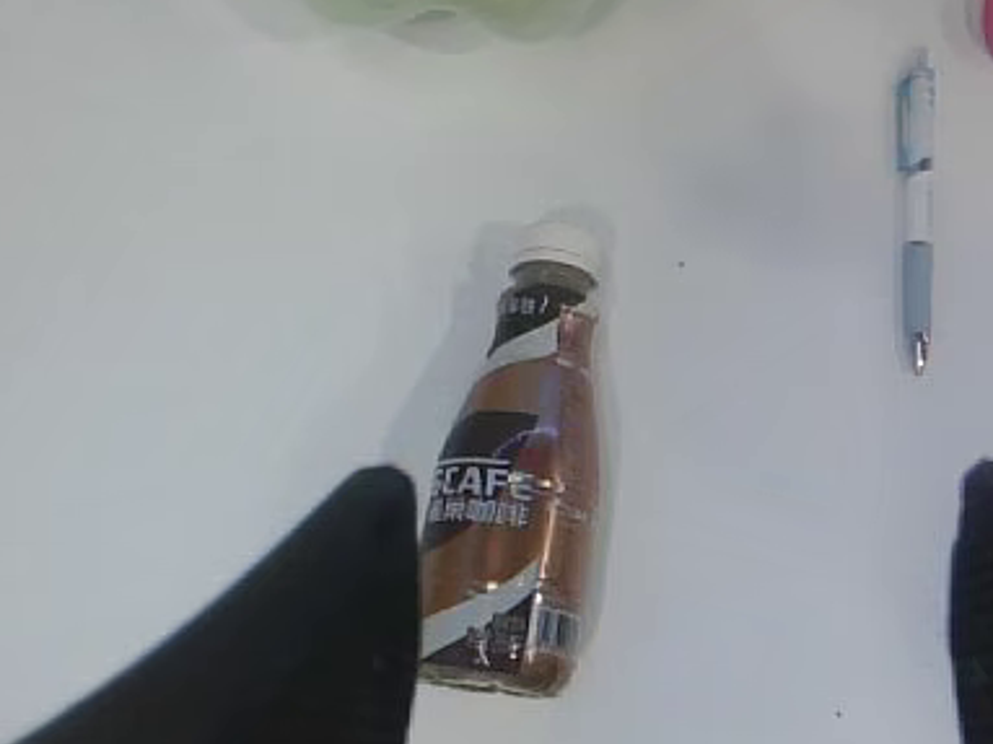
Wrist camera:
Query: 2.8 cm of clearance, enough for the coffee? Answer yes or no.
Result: no
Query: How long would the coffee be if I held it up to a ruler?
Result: 15.1 cm
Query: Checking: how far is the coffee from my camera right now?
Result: 41.8 cm
